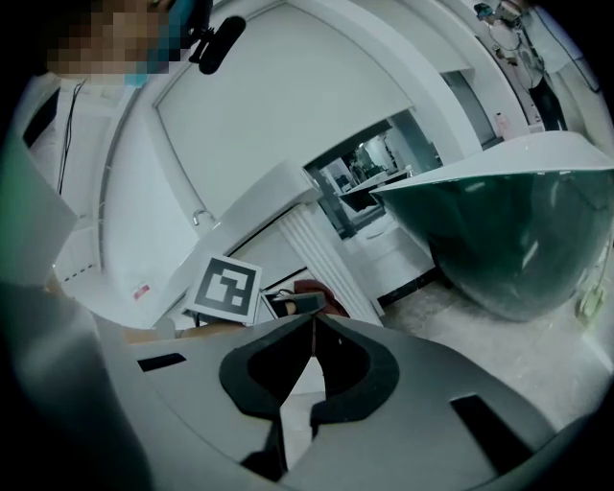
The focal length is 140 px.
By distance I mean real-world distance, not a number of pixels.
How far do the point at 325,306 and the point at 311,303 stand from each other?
0.035m

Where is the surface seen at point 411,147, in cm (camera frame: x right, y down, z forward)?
(78.6, -78.4, 90.1)

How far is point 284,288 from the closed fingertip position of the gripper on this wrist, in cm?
15.6

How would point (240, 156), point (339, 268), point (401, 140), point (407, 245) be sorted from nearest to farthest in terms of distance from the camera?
1. point (339, 268)
2. point (407, 245)
3. point (240, 156)
4. point (401, 140)

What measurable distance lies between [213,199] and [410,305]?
139.1 centimetres

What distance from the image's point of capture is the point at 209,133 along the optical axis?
0.726 meters

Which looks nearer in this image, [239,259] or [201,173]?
[239,259]

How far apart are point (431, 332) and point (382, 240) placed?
48.5 centimetres

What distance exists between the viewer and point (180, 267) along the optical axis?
0.694 ft

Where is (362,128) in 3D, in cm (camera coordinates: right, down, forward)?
(27.6, -65.6, 66.2)

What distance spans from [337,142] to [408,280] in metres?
0.855

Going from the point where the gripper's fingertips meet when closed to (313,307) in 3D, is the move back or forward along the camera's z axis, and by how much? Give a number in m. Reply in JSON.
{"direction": "forward", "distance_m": 0.098}

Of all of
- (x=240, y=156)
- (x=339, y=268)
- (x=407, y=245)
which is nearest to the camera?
(x=339, y=268)

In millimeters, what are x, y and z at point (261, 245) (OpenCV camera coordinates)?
(-82, 0, 227)

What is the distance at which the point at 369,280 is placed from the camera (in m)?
0.730

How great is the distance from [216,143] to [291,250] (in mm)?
1054

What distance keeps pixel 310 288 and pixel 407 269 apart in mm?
672

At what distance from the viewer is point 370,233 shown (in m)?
0.739

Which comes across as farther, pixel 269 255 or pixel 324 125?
pixel 324 125

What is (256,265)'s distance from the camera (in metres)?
0.241

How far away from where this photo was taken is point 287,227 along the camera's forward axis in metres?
0.215

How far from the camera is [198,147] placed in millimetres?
759

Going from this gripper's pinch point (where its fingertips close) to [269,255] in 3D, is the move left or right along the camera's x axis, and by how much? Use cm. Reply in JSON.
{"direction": "left", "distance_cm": 6.4}

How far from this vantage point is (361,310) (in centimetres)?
25.7

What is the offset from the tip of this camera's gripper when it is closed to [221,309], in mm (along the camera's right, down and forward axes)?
(-79, 7, 11)

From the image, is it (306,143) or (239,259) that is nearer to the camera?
(239,259)

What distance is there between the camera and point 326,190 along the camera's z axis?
2.792 feet
